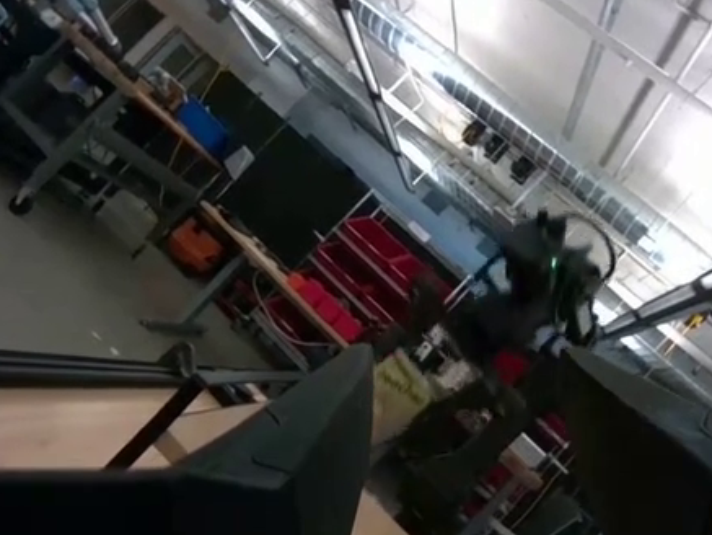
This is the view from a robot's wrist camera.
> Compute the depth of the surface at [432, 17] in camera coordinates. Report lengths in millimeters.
about 3780 millimeters
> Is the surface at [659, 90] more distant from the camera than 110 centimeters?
yep
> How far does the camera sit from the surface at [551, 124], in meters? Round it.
about 3.59 meters
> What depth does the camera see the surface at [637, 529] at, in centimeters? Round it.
about 7 centimeters
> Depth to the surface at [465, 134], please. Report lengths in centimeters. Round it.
about 430 centimeters
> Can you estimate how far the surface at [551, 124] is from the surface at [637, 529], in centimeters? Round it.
about 390 centimeters
